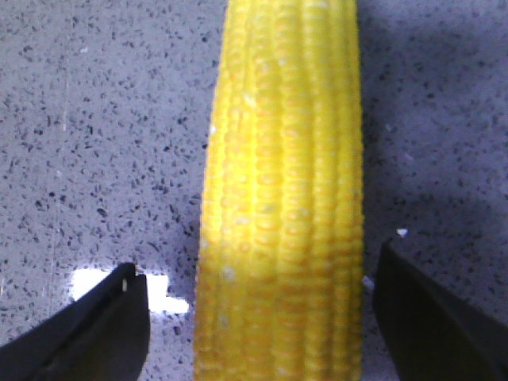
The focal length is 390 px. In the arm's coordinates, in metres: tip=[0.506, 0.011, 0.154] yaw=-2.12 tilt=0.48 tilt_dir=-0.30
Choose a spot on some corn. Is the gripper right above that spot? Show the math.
Corn: pixel (282, 198)
Spot straight below the gripper: (261, 288)
Error right in the picture ≈ 0.008 m
Error up in the picture ≈ 0.026 m
Picture right, in the arm's axes = (cos(yaw), sin(yaw)) = (cos(-2.12), sin(-2.12)) = (-0.522, -0.853)
Picture up, in the arm's axes = (-sin(yaw), cos(yaw)) = (0.853, -0.522)
Move = error right × picture right + error up × picture up = 0.008 × (-0.522, -0.853) + 0.026 × (0.853, -0.522) = (0.018, -0.020) m
New position = tip + move = (0.506, 0.011) + (0.018, -0.020) = (0.524, -0.009) m
Length of the move = √(0.018² + (-0.020)²) = 0.027 m
Lined up (within 0.02 m)? 0.027 ≥ 0.02, so no
